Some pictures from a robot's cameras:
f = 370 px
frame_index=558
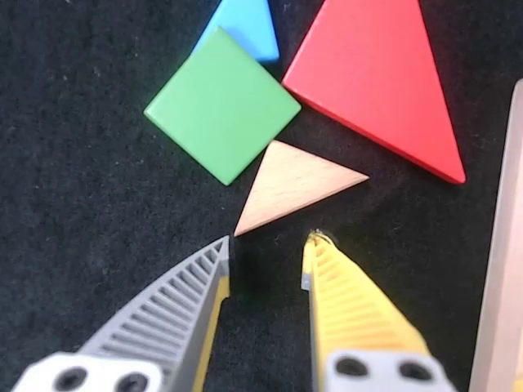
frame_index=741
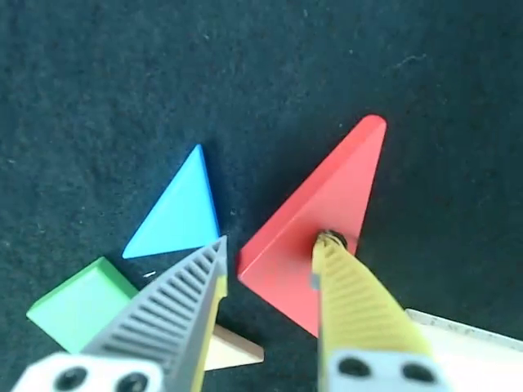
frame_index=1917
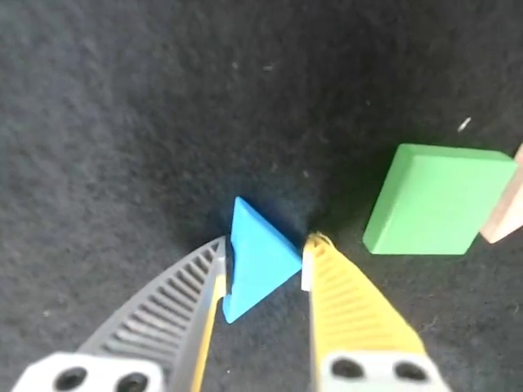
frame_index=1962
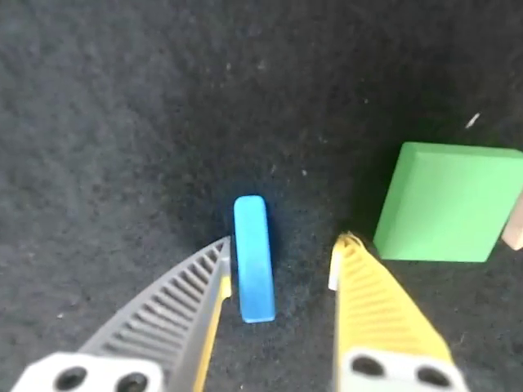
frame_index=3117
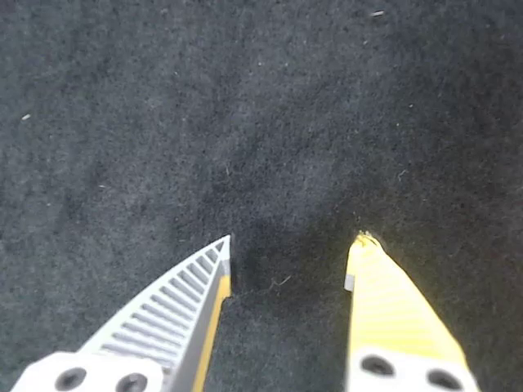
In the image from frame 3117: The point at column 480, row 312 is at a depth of 13 centimeters.
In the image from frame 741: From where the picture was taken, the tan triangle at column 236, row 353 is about 14 centimeters away.
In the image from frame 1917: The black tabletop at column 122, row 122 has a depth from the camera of 9 centimeters.
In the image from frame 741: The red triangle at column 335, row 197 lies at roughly 12 centimeters from the camera.
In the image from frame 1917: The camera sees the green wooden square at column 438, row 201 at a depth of 11 centimeters.
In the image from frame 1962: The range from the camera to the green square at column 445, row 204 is 10 centimeters.
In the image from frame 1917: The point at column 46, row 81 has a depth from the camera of 8 centimeters.
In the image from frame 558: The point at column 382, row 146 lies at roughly 13 centimeters from the camera.
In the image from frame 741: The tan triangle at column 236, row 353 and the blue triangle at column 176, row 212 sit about 6 centimeters from each other.
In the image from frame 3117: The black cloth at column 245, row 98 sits 13 centimeters from the camera.
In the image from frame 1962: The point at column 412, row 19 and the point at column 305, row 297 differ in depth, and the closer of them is the point at column 412, row 19.
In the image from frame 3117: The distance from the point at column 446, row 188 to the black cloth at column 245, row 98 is 8 centimeters.
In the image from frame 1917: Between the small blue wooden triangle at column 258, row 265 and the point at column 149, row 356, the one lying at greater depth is the small blue wooden triangle at column 258, row 265.
